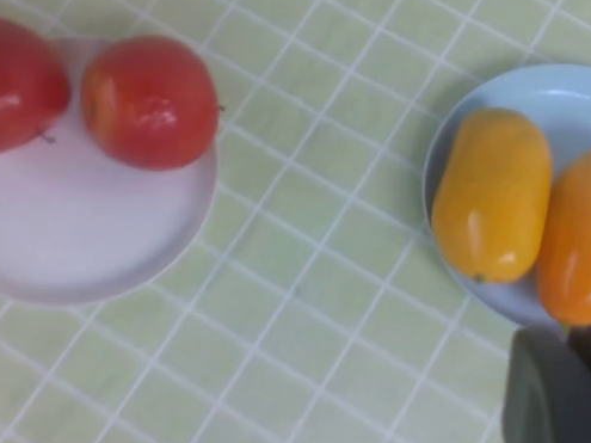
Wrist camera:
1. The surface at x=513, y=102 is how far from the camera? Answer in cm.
48.8
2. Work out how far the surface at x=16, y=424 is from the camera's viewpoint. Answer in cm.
42.0
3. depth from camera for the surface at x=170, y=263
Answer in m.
0.445
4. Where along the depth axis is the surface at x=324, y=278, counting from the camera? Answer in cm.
45.3
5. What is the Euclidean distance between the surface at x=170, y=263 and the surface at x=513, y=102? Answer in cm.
25.1
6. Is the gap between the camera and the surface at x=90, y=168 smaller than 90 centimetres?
yes
